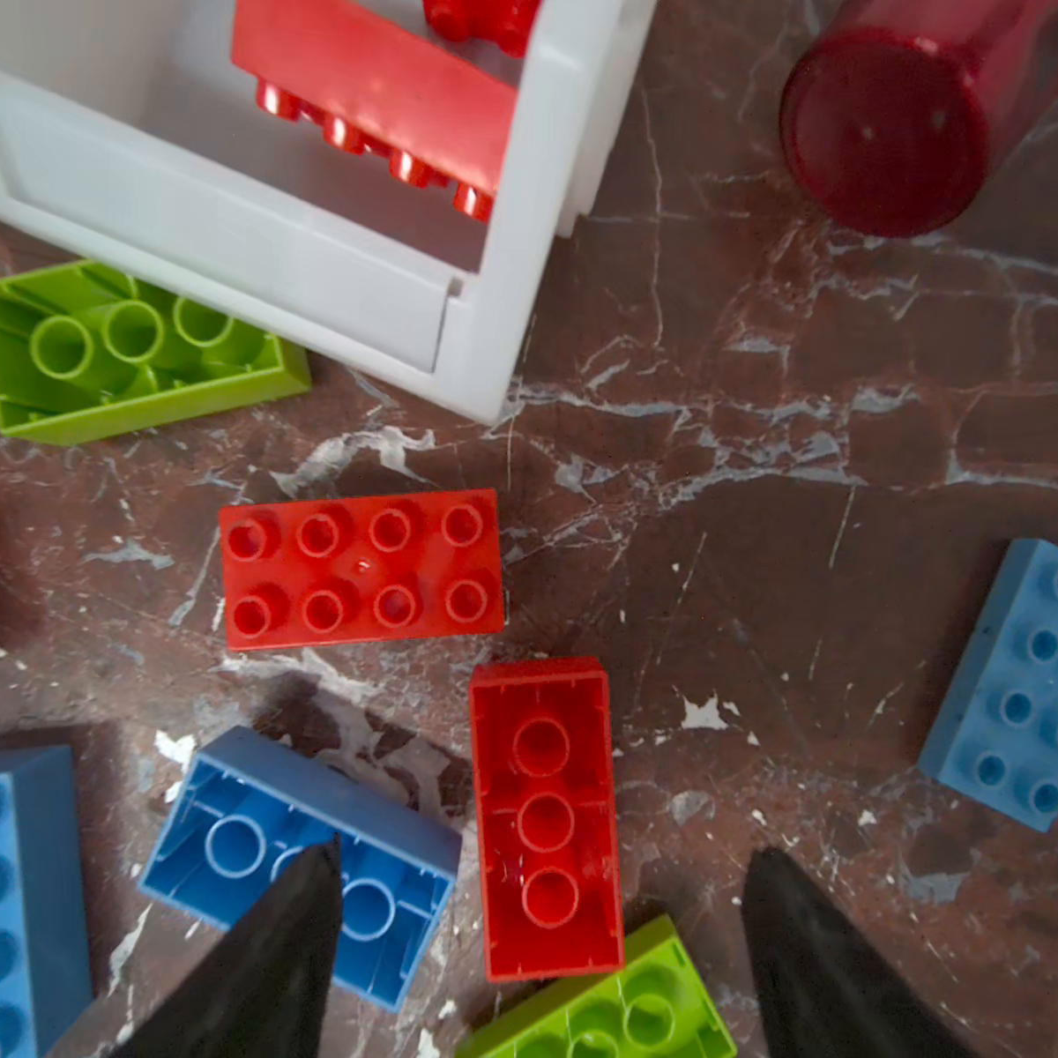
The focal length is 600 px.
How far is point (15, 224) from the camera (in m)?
0.12
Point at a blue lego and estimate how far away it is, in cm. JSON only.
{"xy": [1035, 681], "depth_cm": 15.2}
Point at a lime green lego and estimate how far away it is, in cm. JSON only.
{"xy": [107, 358], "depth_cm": 13.7}
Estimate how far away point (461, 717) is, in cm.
15.8
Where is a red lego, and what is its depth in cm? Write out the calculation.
Pixel: (535, 703)
Opposite edges: (478, 823), (616, 814)
Size in the image = √((616 - 478)² + (823 - 814)²) = 138 px
Real size ≈ 3.2 cm
Depth = focal length · real size / size in the image = 600 · 3.2 / 138 = 13.9 cm
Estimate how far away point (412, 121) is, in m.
0.12
